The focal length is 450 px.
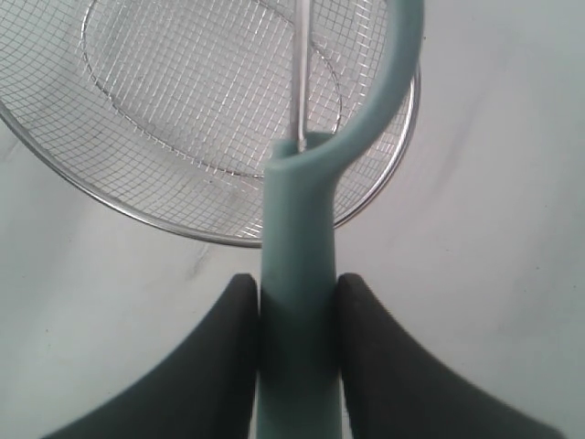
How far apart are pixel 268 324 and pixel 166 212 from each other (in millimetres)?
258

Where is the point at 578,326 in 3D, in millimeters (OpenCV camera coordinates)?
(193, 85, 307)

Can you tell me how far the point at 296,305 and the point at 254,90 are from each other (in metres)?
0.25

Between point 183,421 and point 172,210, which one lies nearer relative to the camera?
point 183,421

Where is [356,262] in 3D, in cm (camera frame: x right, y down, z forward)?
(4.7, 4.5, 32.8)

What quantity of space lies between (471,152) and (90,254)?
0.972ft

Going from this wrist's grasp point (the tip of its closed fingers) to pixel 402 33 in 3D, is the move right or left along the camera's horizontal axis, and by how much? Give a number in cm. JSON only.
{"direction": "right", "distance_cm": 2.5}

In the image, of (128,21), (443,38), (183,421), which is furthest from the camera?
(128,21)

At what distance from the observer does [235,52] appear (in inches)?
13.20

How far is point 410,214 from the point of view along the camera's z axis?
322 mm

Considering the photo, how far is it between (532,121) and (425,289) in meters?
0.14

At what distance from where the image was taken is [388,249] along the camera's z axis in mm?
325

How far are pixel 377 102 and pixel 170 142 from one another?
26.6 centimetres

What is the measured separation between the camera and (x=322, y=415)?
105 mm

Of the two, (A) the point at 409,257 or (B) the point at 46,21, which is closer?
(A) the point at 409,257

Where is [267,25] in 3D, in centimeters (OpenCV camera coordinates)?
(-1.8, -12.8, 33.1)

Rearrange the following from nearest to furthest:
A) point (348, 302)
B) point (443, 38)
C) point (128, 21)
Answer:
point (348, 302), point (443, 38), point (128, 21)

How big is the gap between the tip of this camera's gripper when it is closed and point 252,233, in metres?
0.22

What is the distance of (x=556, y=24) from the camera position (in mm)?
304

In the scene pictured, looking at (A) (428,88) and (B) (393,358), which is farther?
(A) (428,88)

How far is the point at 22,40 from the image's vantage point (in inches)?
14.03

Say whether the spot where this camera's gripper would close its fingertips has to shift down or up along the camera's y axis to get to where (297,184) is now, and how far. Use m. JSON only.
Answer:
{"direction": "up", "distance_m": 0.036}

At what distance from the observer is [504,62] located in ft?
1.01

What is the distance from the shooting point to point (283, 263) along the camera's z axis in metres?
0.11

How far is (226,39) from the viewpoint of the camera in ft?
1.10

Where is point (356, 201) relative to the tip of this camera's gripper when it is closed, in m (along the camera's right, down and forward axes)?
(0.039, -0.031, 0.145)

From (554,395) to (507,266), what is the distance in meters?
0.09
